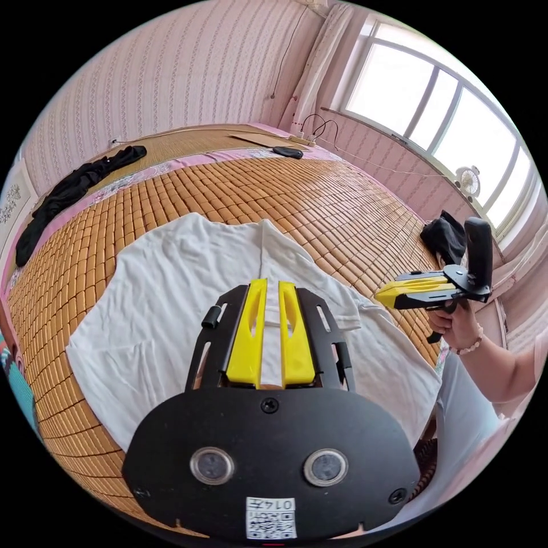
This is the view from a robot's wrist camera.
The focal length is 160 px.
The real-world distance between the spot at pixel [245, 266] and the spot at pixel [178, 368] is approximately 16 centimetres.
The distance from the camera to the spot at pixel [178, 368] is 14 centimetres.
A straight line from the spot at pixel [403, 373] to the spot at pixel [191, 264] would be 39 centimetres long.
The z-distance from the camera to the spot at pixel [295, 312] is 9 centimetres.
The estimated depth of the spot at pixel [245, 266] from the camera is 24 centimetres.
The spot at pixel [403, 373] sits deeper in the scene than the spot at pixel [326, 414], by 15 centimetres.
